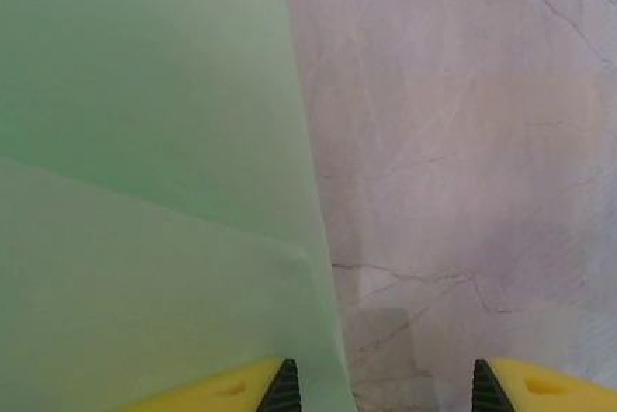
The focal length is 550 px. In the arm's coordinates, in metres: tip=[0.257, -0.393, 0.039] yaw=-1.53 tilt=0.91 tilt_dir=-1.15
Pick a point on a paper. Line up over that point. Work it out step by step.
Paper: at (132, 245)
Going straight down, the gripper lands at: (307, 352)
Offset right in the picture ~ -0.031 m
Offset up in the picture ~ 0.028 m
Picture right, in the arm's axes = (cos(yaw), sin(yaw)) = (cos(-1.53), sin(-1.53)) = (0.041, -0.999)
Picture up, in the arm's axes = (-sin(yaw), cos(yaw)) = (0.999, 0.041)
Move = offset right * picture right + offset up * picture up = -0.031 * (0.041, -0.999) + 0.028 * (0.999, 0.041) = (0.027, 0.032) m
New position = tip + move = (0.257, -0.393) + (0.027, 0.032) = (0.284, -0.361) m
Distance to move = sqrt(0.027**2 + 0.032**2) = 0.042 m
Lined up before the move (within 0.02 m)? 0.042 >= 0.02, so no
